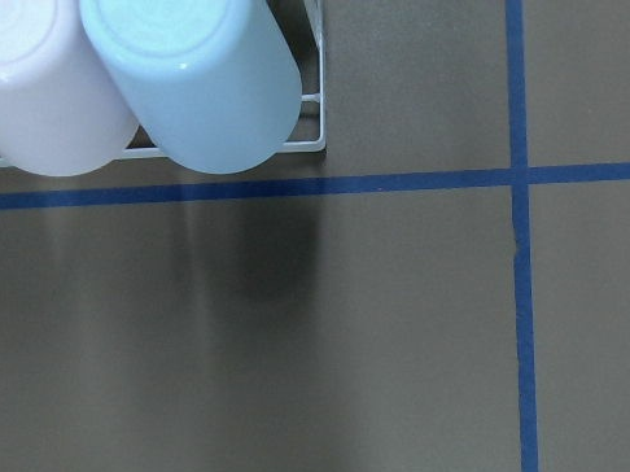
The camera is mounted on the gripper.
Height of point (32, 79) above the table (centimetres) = 15.3
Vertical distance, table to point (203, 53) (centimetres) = 16.0
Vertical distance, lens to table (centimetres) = 35.3
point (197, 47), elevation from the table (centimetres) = 16.1
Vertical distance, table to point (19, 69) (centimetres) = 15.6
